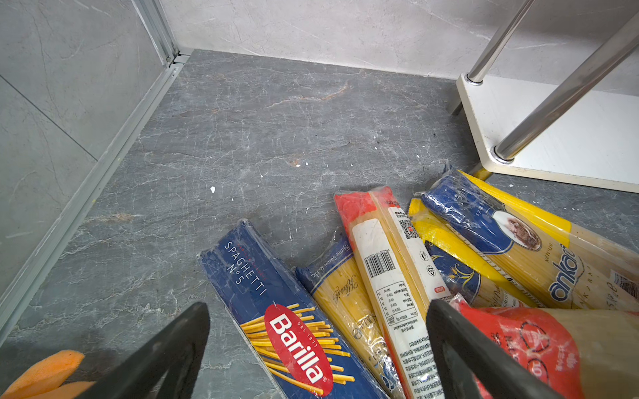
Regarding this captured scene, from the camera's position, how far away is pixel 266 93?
43.4 cm

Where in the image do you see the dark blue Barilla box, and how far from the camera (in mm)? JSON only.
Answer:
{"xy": [276, 311], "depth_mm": 215}

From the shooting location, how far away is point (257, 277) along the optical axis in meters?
0.231

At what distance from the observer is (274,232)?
29.9 centimetres

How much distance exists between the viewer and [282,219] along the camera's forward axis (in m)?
0.309

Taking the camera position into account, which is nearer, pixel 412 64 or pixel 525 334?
pixel 525 334

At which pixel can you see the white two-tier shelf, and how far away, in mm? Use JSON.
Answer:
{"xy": [570, 138], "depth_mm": 332}

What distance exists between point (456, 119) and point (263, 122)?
36.9 centimetres

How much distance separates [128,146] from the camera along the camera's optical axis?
1.161 feet

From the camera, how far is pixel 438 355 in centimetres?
8.7

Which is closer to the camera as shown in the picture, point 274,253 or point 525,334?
point 525,334

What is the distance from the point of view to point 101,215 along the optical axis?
0.295 m

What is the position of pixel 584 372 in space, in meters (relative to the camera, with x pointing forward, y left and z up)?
(0.166, -0.197, -0.128)

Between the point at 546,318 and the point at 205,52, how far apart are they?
0.654 meters

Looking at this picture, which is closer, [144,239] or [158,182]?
[144,239]

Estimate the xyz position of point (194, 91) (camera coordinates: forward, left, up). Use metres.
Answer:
(0.426, 0.238, 0.174)

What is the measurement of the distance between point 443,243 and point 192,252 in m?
0.314

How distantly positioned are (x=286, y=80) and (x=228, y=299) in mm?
391

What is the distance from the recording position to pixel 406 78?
488 mm
